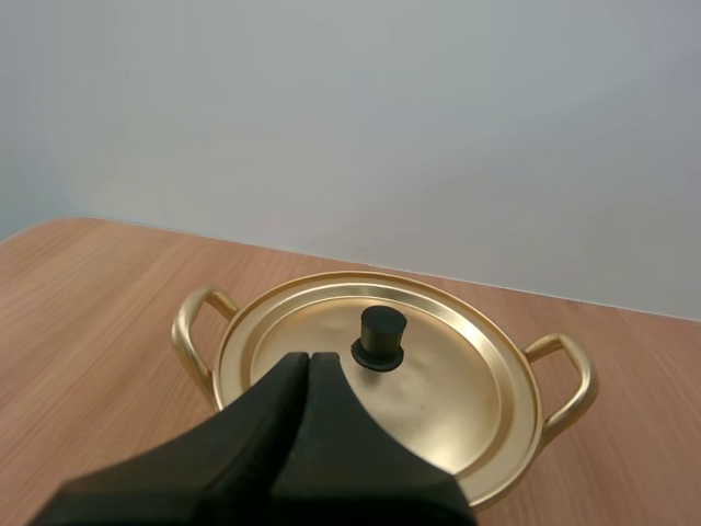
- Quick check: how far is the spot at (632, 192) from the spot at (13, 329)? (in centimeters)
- about 51 centimetres
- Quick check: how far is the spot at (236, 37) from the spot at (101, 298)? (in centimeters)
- about 24 centimetres
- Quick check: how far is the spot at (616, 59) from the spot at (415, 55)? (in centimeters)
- about 15 centimetres
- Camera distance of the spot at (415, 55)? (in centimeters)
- about 34 centimetres
